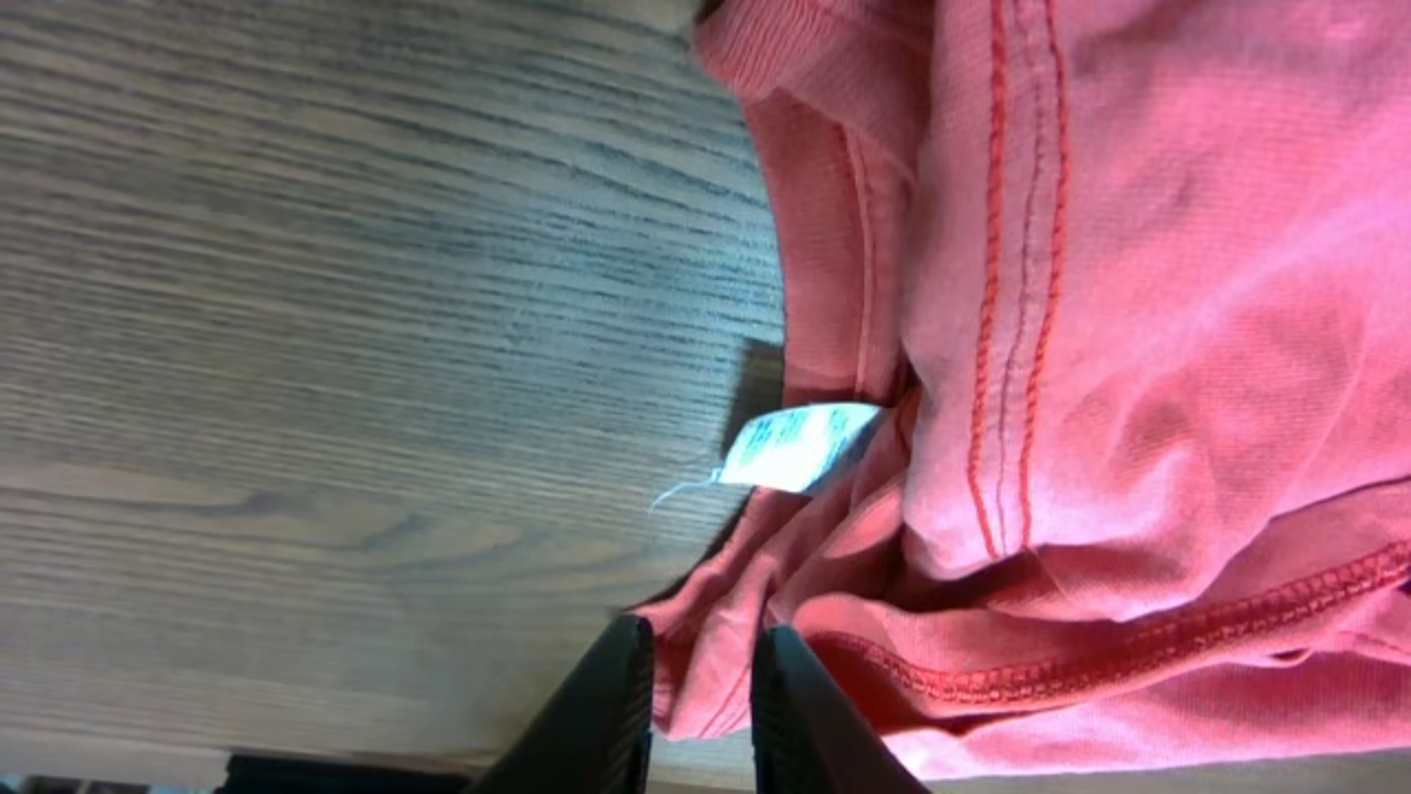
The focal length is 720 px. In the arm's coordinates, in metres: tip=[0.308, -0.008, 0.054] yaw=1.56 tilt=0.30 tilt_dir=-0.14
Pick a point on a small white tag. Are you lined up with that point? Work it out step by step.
Small white tag: at (801, 442)
Going straight down, the gripper lands at: (717, 349)
Offset right in the picture ≈ 0.018 m
Offset up in the picture ≈ -0.022 m
Picture right, in the arm's axes = (cos(yaw), sin(yaw)) = (cos(1.56), sin(1.56)) = (0.011, 1.000)
Picture up, in the arm's axes = (-sin(yaw), cos(yaw)) = (-1.000, 0.011)
Move = offset right * picture right + offset up * picture up = 0.018 * (0.011, 1.000) + (-0.022) * (-1.000, 0.011) = (0.022, 0.018) m
Target = tip + move = (0.308, -0.008) + (0.022, 0.018) = (0.330, 0.010) m
Length of the move = sqrt(0.022^2 + 0.018^2) = 0.028 m
Lined up (within 0.02 m)? 0.028 >= 0.02, so no
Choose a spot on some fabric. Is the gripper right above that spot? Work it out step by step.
Fabric: at (1090, 184)
Going straight down, the gripper lands at: (717, 349)
Offset right in the picture ≈ 0.047 m
Offset up in the picture ≈ 0.049 m
Picture right, in the arm's axes = (cos(yaw), sin(yaw)) = (cos(1.56), sin(1.56)) = (0.011, 1.000)
Picture up, in the arm's axes = (-sin(yaw), cos(yaw)) = (-1.000, 0.011)
Move = offset right * picture right + offset up * picture up = 0.047 * (0.011, 1.000) + 0.049 * (-1.000, 0.011) = (-0.048, 0.048) m
Target = tip + move = (0.308, -0.008) + (-0.048, 0.048) = (0.260, 0.040) m
Length of the move = sqrt((-0.048)^2 + 0.048^2) = 0.068 m
Lined up (within 0.02 m)? 0.068 >= 0.02, so no
